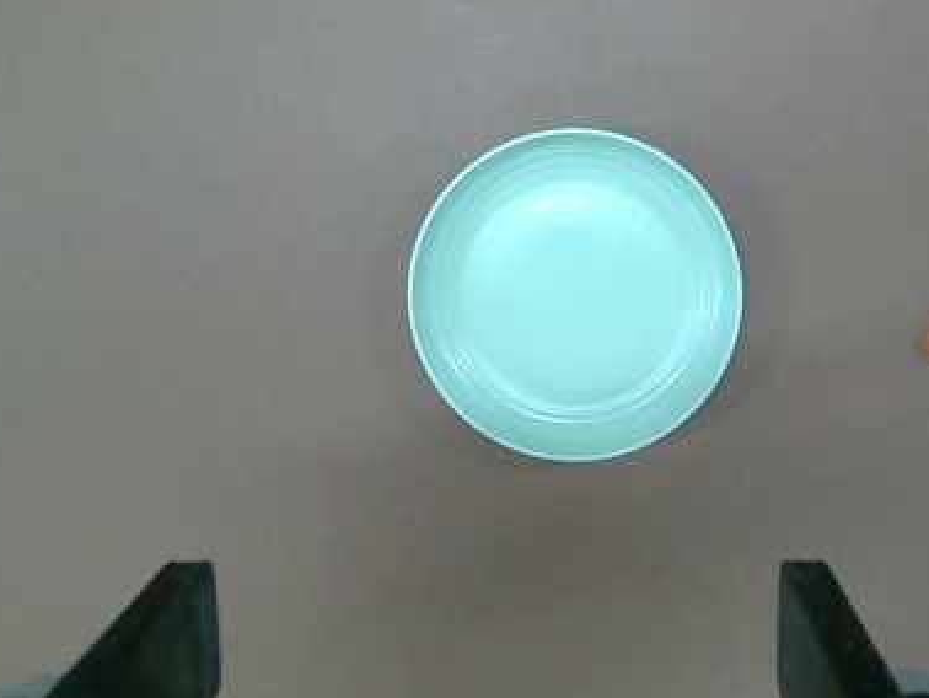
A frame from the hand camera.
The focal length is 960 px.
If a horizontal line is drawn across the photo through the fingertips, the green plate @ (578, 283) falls above it.
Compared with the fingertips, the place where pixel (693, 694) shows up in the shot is lower.
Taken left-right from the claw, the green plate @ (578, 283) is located 2 cm to the right.
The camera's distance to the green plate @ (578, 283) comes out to 58 cm.
